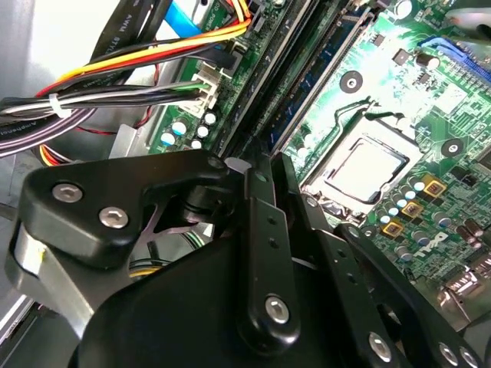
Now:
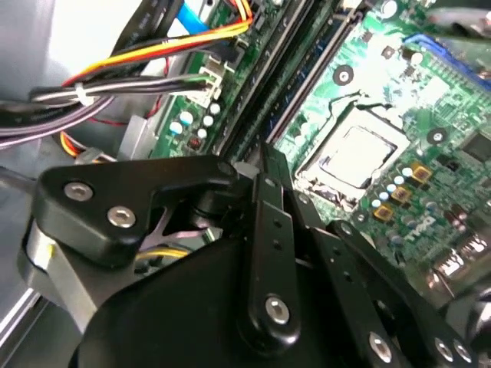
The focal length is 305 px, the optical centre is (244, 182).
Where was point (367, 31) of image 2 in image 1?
[379, 33]
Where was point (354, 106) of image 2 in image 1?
[363, 116]
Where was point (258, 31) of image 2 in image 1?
[258, 33]
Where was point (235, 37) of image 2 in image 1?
[232, 41]
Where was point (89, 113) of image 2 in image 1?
[68, 125]
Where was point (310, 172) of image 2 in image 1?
[313, 186]
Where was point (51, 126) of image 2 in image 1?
[27, 140]
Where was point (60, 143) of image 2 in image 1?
[40, 157]
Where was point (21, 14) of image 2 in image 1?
out of view
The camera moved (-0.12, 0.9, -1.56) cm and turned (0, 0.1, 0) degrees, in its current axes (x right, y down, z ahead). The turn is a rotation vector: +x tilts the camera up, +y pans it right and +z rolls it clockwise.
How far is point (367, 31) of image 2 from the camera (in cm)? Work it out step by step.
In image 1: (379, 33)
Lens distortion: small
With the camera's turn undone = (379, 33) rotated by (0, -0.1, 0) degrees = (378, 33)
Shift in x = 378 - 367 = 11 px
Pixels from centre = 378 - 244 = 134 px
Depth = (focal length * move right - pixels from centre * move ahead) / shift = (305 * (-0.12) - 134 * (-1.56)) / 11 = (-36.6 - (-209.04)) / 11 = 172.44 / 11 = 15.7 cm
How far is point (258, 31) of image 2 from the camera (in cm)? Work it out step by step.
In image 1: (258, 33)
Lens distortion: small
With the camera's turn undone = (258, 33) rotated by (0, -0.1, 0) degrees = (257, 33)
Shift in y = 33 - 31 = 2 px, too small to triangulate
Depth ≈ 16.2 cm
